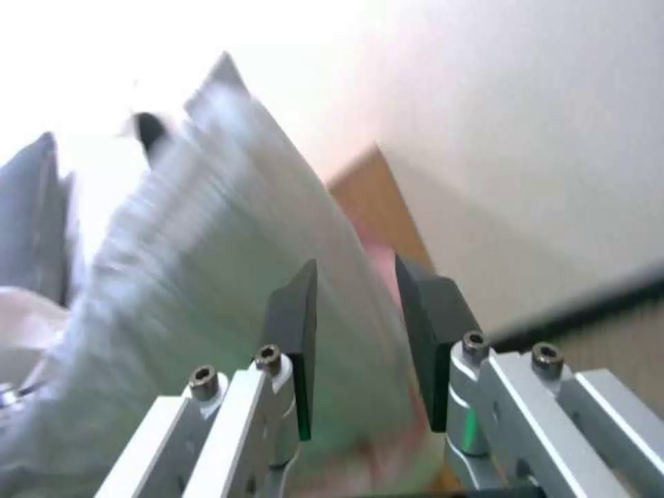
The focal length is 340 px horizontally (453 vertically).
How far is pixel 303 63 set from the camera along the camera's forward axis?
72.0 centimetres

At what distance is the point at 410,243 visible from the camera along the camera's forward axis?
653 mm

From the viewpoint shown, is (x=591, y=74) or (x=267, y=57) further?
(x=267, y=57)

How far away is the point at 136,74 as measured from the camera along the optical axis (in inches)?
35.18

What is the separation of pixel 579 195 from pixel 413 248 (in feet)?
0.98

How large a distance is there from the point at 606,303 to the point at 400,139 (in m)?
0.46

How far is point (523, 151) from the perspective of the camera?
61.1 cm

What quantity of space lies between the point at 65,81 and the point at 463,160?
1145mm

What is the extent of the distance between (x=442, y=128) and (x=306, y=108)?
293 mm

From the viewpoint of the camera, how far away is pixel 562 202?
2.000 feet

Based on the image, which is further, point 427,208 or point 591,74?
point 427,208

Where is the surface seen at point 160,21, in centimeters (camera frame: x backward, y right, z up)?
(-82.2, -42.5, 42.5)

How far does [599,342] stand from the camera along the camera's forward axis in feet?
1.97

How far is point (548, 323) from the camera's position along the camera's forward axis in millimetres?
682

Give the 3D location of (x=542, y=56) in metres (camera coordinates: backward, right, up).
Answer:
(-0.560, 0.353, 0.246)

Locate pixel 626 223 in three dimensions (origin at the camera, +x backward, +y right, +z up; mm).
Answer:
(-582, 514, 37)

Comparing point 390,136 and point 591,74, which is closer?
point 591,74

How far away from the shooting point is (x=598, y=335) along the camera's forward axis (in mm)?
613

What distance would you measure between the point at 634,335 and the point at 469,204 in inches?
12.44

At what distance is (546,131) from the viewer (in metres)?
0.59

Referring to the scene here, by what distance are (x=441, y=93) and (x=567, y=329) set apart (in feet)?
1.41
